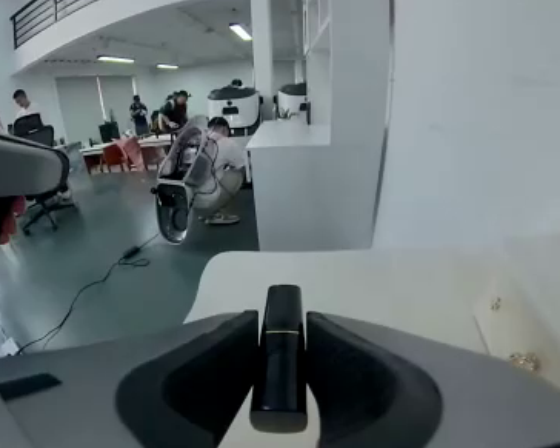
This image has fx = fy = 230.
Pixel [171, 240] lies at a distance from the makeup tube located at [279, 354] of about 168.2 cm.
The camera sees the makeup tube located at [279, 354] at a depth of 10.2 cm.
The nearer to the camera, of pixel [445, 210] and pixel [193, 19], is pixel [445, 210].
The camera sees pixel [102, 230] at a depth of 189.2 cm.
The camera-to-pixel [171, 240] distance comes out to 159.3 cm.
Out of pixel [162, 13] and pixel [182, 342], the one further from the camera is pixel [162, 13].
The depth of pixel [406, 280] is 25.6 cm.
